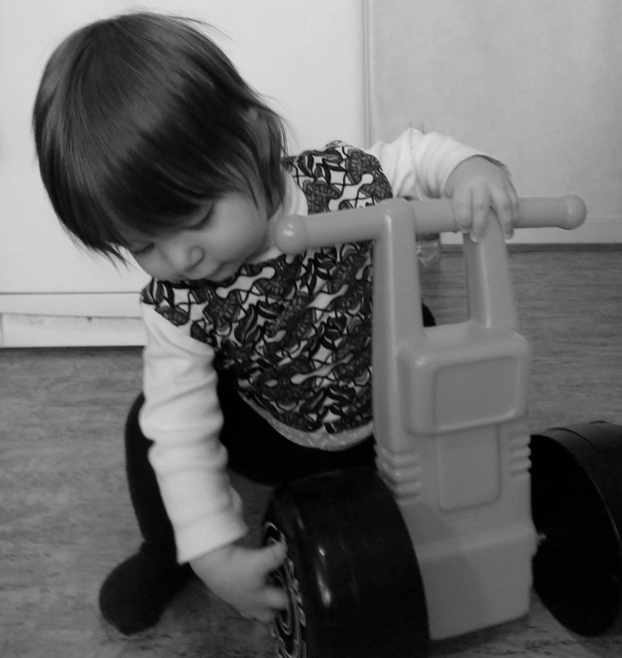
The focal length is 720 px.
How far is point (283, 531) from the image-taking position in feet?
1.58

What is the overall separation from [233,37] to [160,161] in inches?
22.6

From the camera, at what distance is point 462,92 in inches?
60.5

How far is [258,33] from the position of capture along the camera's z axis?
0.95 meters

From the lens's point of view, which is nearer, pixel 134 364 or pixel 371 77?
pixel 134 364

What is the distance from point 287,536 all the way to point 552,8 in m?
1.37

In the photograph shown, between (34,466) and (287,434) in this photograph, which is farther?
(34,466)

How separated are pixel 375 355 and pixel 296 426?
0.18m

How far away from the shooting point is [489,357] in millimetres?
473

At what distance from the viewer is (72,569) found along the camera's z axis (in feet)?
2.22

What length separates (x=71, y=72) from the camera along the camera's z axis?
1.51ft

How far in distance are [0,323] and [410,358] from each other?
89 centimetres

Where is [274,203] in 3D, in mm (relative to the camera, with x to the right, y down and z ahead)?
(-28, -98, 561)

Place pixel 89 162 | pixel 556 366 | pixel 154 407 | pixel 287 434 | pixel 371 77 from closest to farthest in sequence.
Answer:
pixel 89 162 → pixel 154 407 → pixel 287 434 → pixel 556 366 → pixel 371 77

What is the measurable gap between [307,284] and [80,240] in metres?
0.18

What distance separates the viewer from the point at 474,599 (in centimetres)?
53

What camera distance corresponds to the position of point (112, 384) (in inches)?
41.4

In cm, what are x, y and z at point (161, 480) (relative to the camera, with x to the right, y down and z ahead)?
(-11, 12, 55)

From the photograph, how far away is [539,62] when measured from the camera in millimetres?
1507

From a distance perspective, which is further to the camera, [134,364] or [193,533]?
[134,364]

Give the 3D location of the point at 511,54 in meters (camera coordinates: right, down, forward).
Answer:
(0.42, -0.58, 1.50)

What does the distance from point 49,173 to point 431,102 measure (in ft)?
4.01

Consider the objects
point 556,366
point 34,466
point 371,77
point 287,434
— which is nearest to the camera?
point 287,434
